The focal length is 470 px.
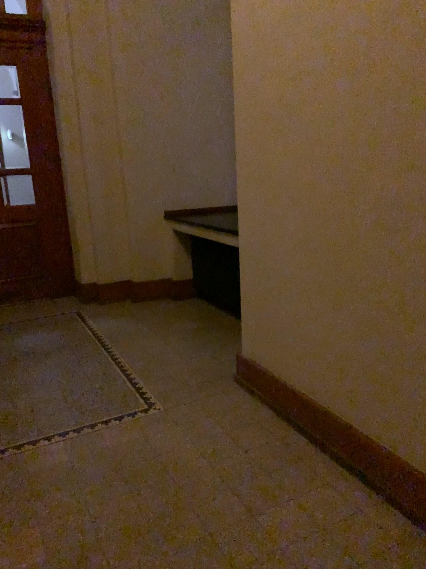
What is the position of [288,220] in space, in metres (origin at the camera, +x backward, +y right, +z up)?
(-2.42, 0.39, 0.30)

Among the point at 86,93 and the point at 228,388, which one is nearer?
the point at 228,388

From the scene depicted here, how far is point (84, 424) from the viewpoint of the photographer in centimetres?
270

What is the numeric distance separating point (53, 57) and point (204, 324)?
2.95m

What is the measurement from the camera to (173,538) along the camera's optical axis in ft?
6.09

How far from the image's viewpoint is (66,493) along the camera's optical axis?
2139 mm

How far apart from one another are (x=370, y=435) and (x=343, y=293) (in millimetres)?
634

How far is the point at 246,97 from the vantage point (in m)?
2.59

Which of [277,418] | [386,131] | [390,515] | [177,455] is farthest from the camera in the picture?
[277,418]

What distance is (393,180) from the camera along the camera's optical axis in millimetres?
1766

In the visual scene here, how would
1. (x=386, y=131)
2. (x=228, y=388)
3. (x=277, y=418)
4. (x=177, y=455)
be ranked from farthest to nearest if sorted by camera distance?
(x=228, y=388) > (x=277, y=418) > (x=177, y=455) > (x=386, y=131)

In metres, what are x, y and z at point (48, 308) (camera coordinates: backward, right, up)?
(-4.93, -1.70, -0.32)

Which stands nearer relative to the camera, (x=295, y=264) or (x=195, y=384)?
(x=295, y=264)

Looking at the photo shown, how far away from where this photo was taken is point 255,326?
2898mm

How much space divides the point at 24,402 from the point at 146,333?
4.33 ft

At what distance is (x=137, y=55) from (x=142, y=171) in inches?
43.3

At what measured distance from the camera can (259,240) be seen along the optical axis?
2.70 metres

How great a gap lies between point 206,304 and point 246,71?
2.62 meters

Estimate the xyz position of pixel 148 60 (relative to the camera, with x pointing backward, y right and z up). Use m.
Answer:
(-4.66, -0.62, 2.15)

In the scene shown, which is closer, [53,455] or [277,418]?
[53,455]

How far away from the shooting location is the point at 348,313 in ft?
6.95

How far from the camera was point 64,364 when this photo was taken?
11.6ft

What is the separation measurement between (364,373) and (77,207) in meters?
3.69
